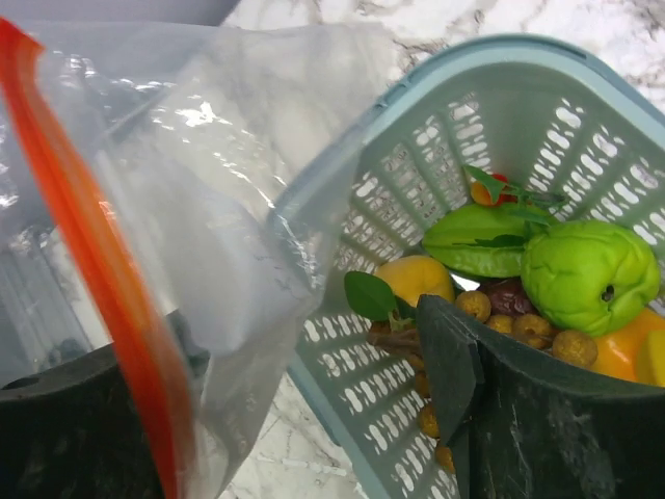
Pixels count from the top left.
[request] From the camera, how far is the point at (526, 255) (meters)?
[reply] about 0.252 metres
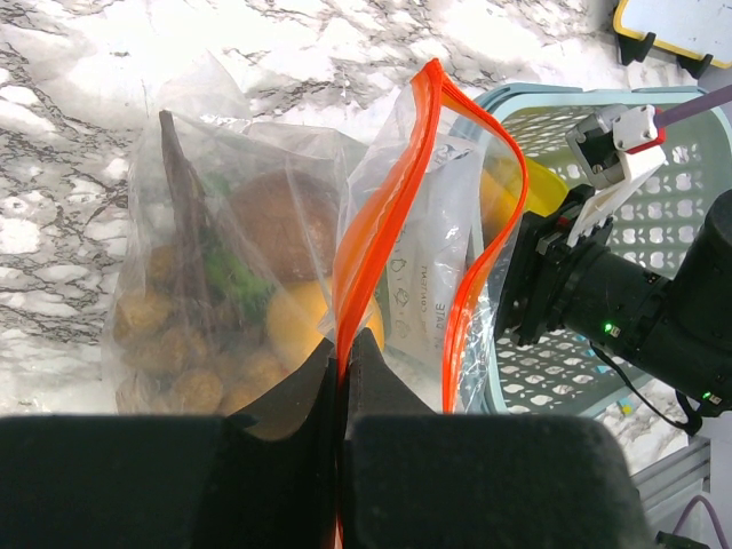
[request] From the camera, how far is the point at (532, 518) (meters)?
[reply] about 0.029 metres
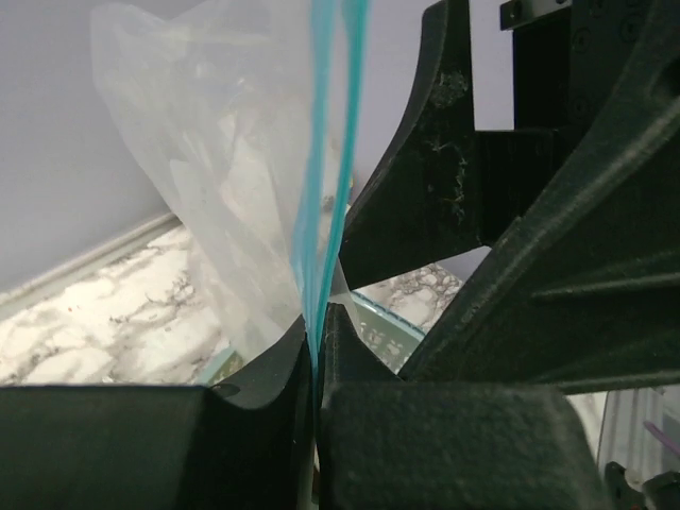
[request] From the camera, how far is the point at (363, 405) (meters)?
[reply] about 0.033 metres
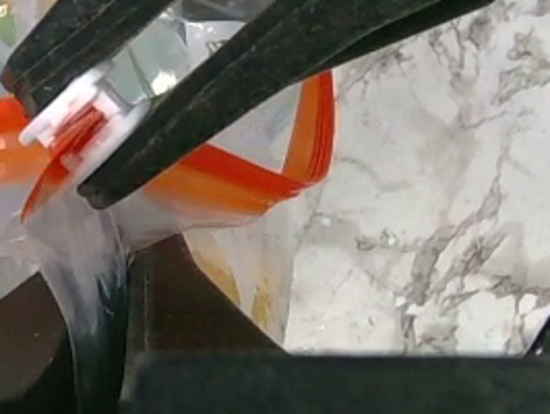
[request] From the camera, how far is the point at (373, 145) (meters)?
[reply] about 0.552 metres
